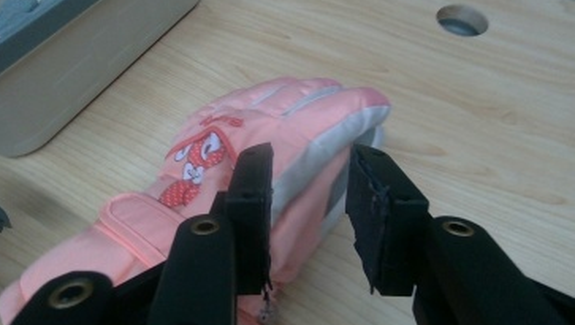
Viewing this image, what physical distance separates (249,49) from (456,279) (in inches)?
11.87

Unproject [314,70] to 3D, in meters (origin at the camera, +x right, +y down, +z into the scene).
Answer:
(0.024, -0.083, 0.311)

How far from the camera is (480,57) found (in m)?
0.32

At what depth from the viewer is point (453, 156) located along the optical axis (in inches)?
10.45

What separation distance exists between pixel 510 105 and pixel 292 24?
0.687 feet

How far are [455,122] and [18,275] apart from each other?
334 millimetres

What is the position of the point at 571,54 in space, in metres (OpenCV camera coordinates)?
(0.261, -0.099, 0.322)

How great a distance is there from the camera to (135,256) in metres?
0.10

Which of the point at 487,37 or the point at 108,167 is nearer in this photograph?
the point at 108,167

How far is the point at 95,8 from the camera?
0.808 feet

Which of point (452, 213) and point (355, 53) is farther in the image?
point (355, 53)

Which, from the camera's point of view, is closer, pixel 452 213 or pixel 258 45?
pixel 452 213

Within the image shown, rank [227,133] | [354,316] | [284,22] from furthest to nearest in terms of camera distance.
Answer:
[284,22]
[354,316]
[227,133]

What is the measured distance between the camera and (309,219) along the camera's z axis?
0.14m

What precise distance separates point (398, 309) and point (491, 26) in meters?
0.29

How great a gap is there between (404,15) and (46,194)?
1.178 feet

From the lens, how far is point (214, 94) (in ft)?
0.97

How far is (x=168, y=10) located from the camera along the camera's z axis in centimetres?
31.9

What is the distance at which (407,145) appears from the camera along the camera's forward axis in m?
0.27

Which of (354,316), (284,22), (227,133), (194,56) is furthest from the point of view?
(284,22)

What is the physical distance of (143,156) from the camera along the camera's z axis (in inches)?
10.36

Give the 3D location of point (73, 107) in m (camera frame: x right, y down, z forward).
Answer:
(-0.173, -0.045, 0.271)

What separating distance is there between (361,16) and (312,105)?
0.790 feet
